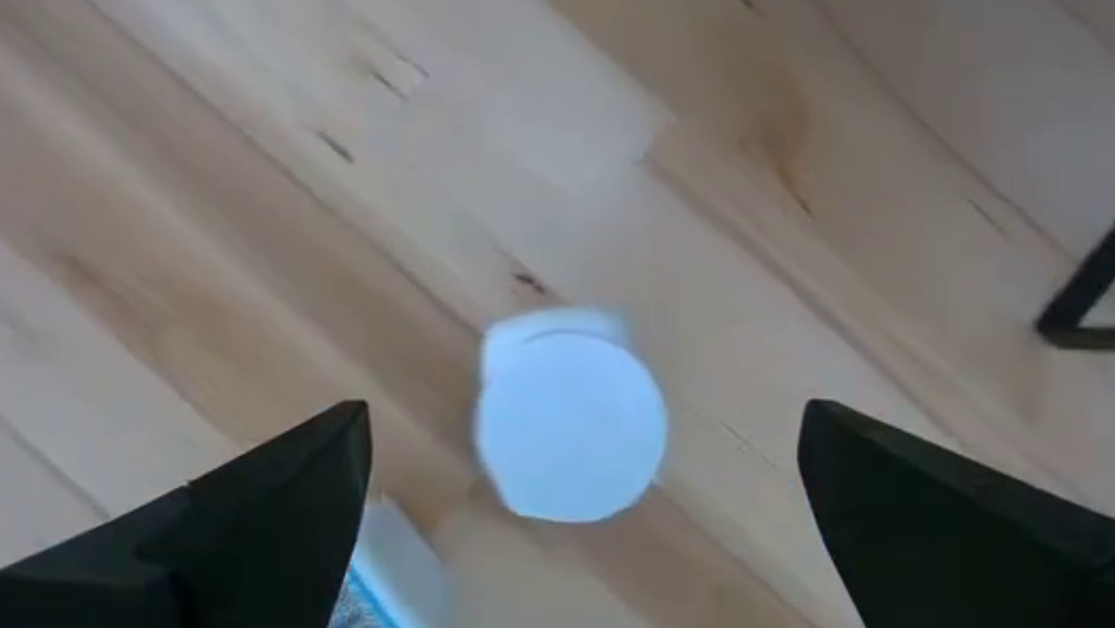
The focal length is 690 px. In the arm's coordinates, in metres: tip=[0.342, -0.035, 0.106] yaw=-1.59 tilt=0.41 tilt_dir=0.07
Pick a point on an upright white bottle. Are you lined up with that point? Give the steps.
Upright white bottle: pixel (569, 414)
Going straight down, the gripper lands at: (576, 411)
Offset right in the image ≈ -0.002 m
Offset up in the image ≈ -0.001 m
Image right, in the arm's axes = (cos(yaw), sin(yaw)) = (cos(-1.59), sin(-1.59)) = (-0.019, -1.000)
Image up, in the arm's axes = (-sin(yaw), cos(yaw)) = (1.000, -0.019)
Move = offset right · image right + offset up · image up = -0.002 · (-0.019, -1.000) + (-0.001) · (1.000, -0.019) = (-0.001, 0.002) m
Goal = tip + move = (0.342, -0.035) + (-0.001, 0.002) = (0.341, -0.033) m
Length of the move = √((-0.001)² + 0.002²) = 0.002 m
Lined up (within 0.02 m)? 0.002 < 0.02, so yes
